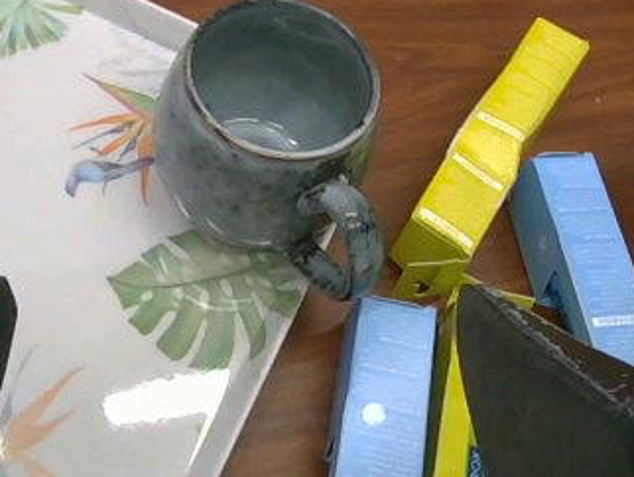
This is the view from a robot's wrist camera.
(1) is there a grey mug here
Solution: Yes
